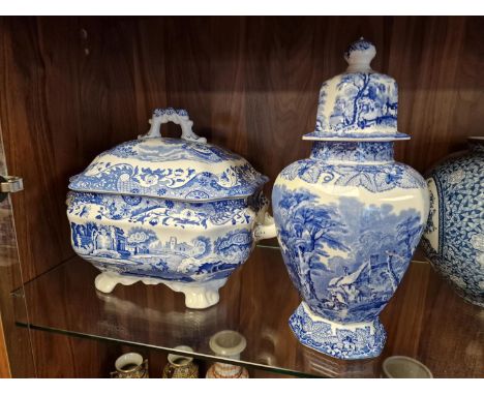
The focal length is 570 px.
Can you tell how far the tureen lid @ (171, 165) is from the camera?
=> 73.1 cm
